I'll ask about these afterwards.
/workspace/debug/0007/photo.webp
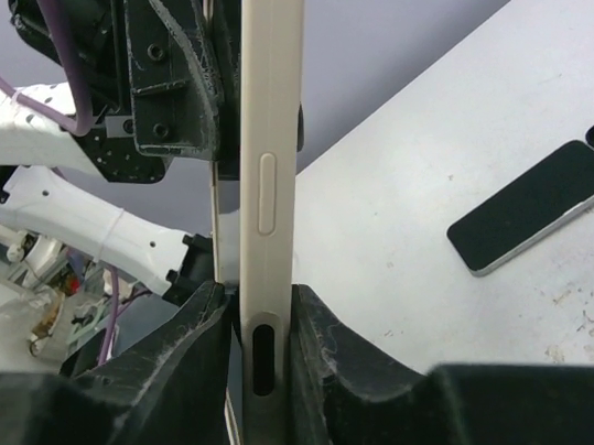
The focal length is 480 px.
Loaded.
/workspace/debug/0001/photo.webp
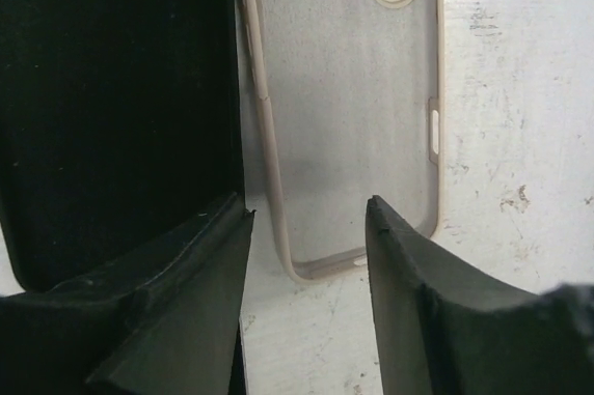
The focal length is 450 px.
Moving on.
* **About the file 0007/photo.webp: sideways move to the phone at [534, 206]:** right: 10in
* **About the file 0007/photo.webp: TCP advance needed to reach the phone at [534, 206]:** 8in
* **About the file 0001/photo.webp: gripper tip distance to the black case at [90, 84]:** 3in
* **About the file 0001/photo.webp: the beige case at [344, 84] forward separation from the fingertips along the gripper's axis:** 2in
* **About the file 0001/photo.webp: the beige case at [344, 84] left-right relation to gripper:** right
